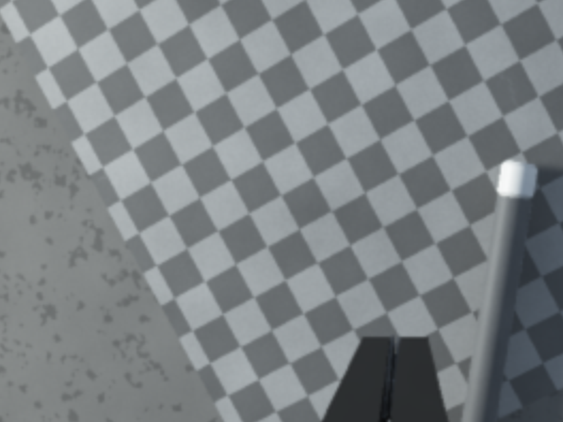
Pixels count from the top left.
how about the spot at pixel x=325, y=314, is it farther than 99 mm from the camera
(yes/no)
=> yes
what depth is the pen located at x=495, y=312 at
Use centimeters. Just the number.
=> 17.2
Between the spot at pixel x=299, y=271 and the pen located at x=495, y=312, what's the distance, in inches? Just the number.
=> 2.4
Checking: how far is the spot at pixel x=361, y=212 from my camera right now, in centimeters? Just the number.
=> 19.5
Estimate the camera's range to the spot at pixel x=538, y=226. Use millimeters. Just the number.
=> 177
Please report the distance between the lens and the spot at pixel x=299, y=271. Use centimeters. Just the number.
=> 20.2
